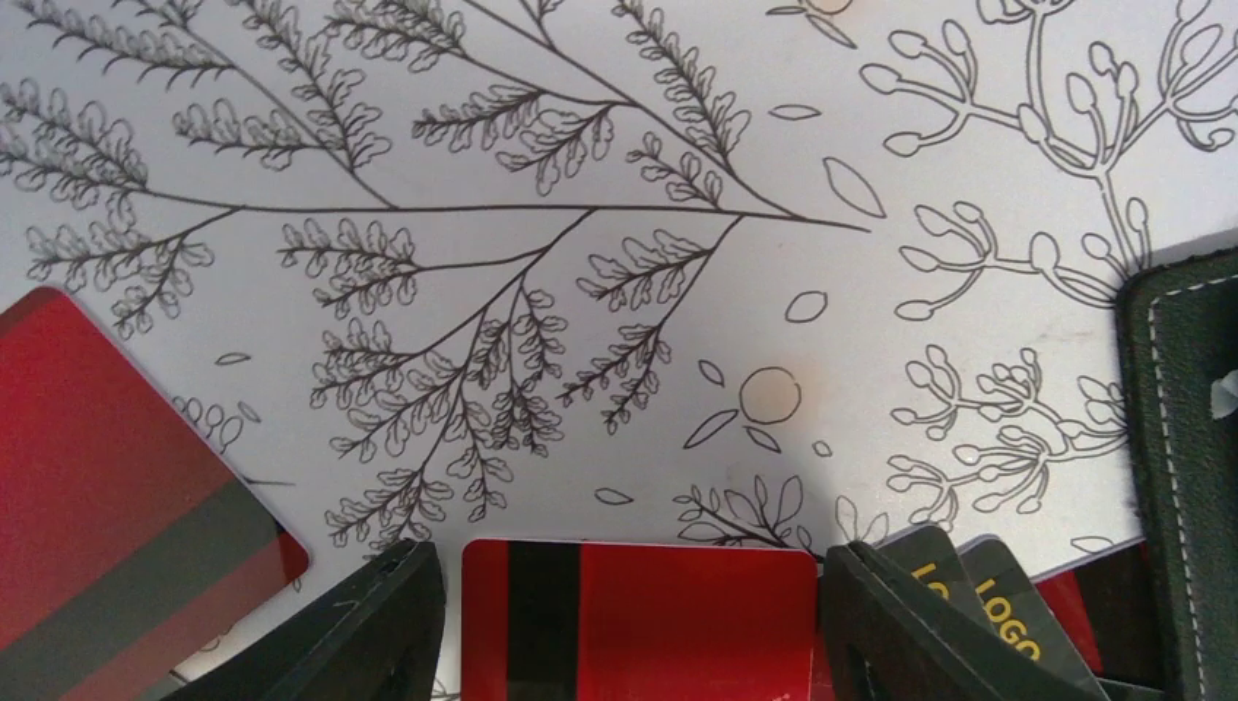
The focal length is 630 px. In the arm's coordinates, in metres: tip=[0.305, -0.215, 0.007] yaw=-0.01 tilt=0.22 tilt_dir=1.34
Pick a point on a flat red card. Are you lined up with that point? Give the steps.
Flat red card: at (657, 621)
Going straight down, the gripper lands at: (633, 573)
Gap right in the picture ≈ 0.004 m
Gap up in the picture ≈ -0.008 m
Picture right, in the arm's axes = (cos(yaw), sin(yaw)) = (cos(-0.01), sin(-0.01)) = (1.000, -0.010)
Picture up, in the arm's axes = (-sin(yaw), cos(yaw)) = (0.010, 1.000)
Move = gap right × picture right + gap up × picture up = 0.004 × (1.000, -0.010) + (-0.008) × (0.010, 1.000) = (0.004, -0.008) m
New position = tip + move = (0.305, -0.215) + (0.004, -0.008) = (0.309, -0.223) m
Distance to move = √(0.004² + (-0.008)²) = 0.009 m
Lined up (within 0.02 m)? 0.009 < 0.02, so yes
